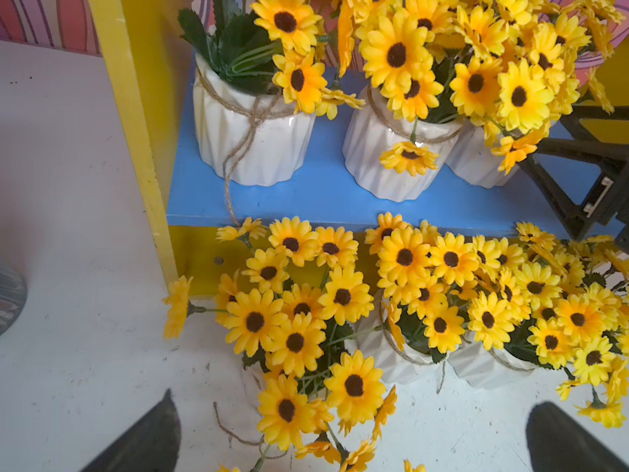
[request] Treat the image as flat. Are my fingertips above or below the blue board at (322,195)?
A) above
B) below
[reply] B
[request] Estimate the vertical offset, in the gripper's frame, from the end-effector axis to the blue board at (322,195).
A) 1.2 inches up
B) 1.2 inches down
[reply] B
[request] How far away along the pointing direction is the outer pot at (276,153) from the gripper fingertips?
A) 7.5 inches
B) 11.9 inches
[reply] A
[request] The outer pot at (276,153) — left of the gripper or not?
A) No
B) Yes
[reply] B
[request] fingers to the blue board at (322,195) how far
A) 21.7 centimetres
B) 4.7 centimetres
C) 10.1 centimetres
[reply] A
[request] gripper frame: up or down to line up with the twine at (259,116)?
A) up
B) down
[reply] A
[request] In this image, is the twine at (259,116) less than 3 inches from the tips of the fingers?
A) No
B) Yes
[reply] A
